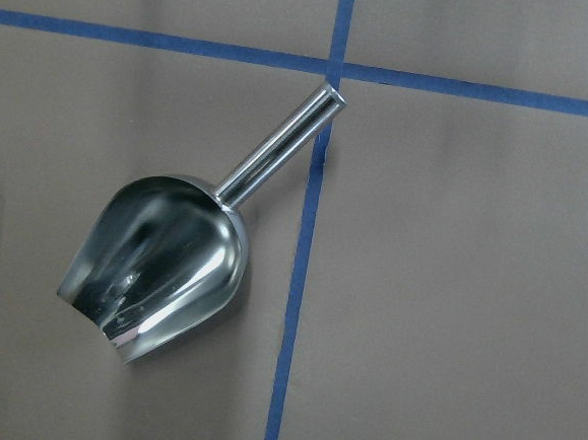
The 3D distance between point 132,333 and point 218,418 comes to 3.6 inches.
A string stretched from point 386,282 to point 341,196 would measure 2.7 inches.
As far as I can tell, point 508,199 is 12.3 inches from the camera.
The camera is separated from point 341,196 by 12.6 inches.
